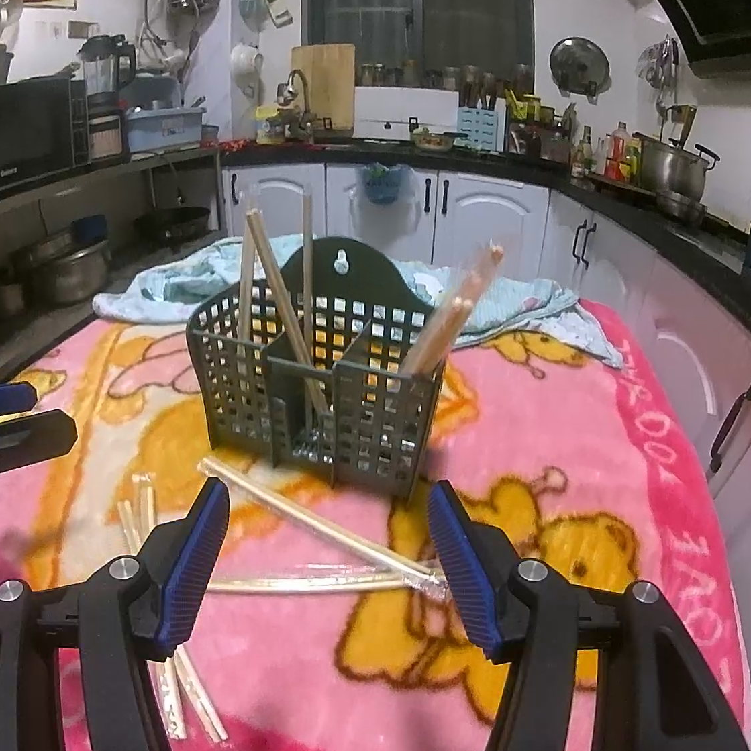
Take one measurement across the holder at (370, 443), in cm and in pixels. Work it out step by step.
Actual size ≈ 17.4 cm
Edge pixels: (284, 463), (348, 238)
Size in the image = √((348 − 284)² + (463 − 238)²) = 234 px
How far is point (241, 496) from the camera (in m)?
0.29
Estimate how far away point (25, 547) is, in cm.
23.4
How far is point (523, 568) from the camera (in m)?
0.07
